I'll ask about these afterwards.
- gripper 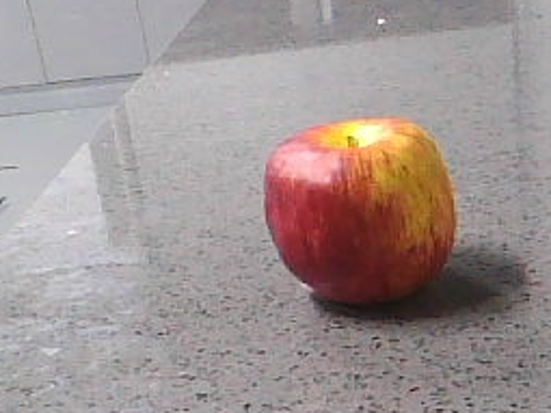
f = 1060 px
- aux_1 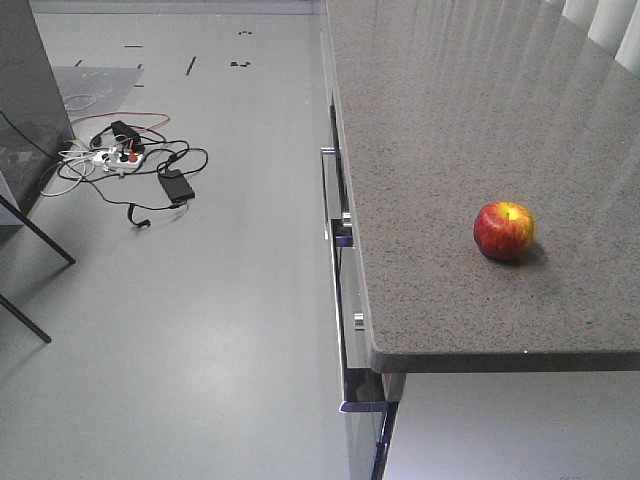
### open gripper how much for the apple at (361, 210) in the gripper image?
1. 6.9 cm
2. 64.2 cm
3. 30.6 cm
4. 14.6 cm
1

